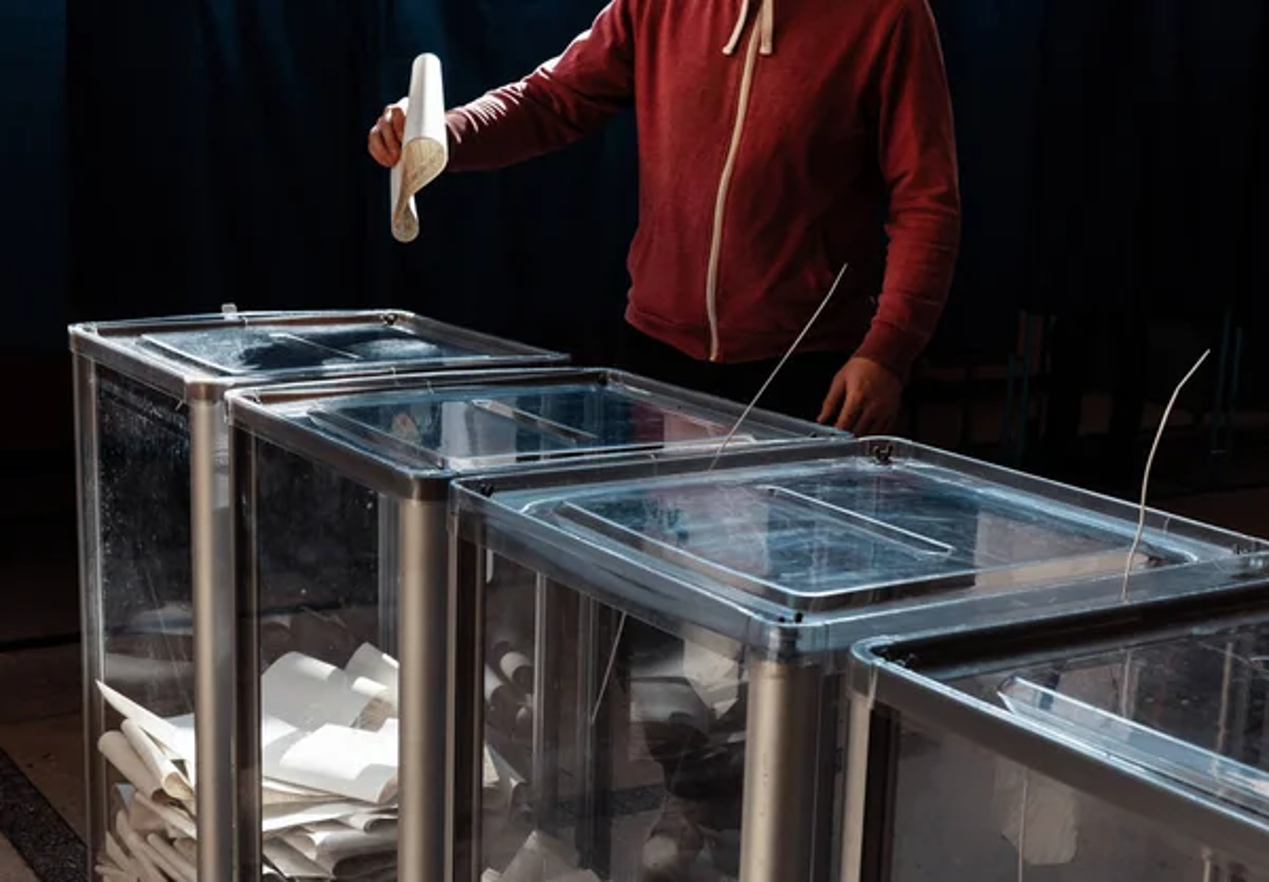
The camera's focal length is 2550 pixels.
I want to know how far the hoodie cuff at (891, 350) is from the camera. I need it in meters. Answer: 3.946 meters.
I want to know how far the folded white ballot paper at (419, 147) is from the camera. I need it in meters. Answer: 3.751 meters.
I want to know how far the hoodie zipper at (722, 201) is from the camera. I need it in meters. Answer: 4.148 meters.
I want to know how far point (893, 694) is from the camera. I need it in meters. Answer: 2.528 meters.
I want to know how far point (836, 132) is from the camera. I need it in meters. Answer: 4.100 meters.
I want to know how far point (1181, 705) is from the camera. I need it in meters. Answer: 2.554 meters.
